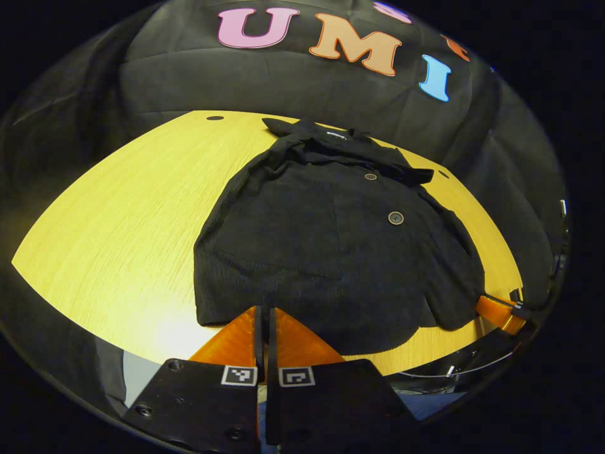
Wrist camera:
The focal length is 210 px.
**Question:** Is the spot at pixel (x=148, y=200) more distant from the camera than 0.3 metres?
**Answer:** No.

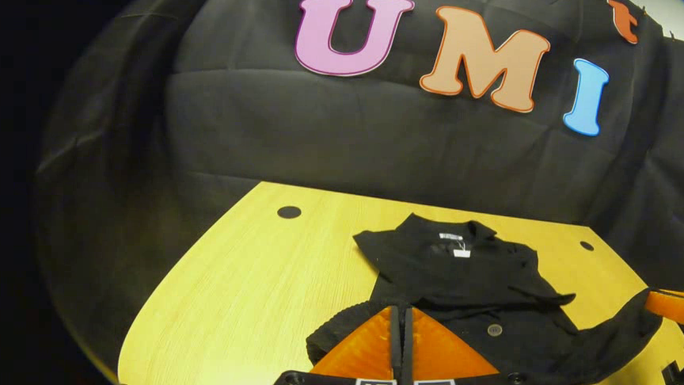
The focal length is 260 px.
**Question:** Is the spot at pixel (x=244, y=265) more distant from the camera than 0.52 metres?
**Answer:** No.

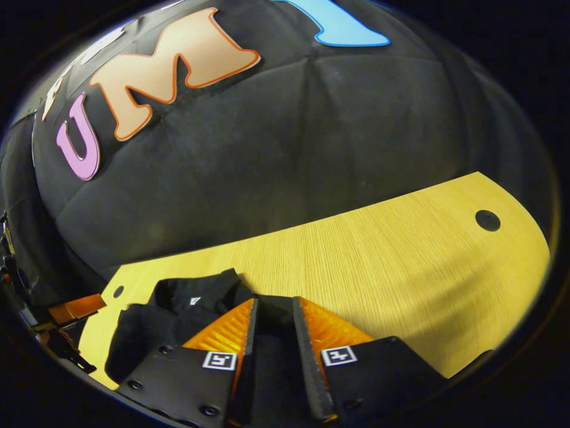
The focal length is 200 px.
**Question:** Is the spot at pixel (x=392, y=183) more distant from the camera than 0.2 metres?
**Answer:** Yes.

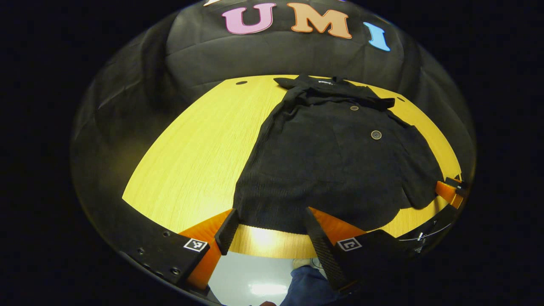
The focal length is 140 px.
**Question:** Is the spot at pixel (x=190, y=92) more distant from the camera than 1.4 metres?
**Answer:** No.

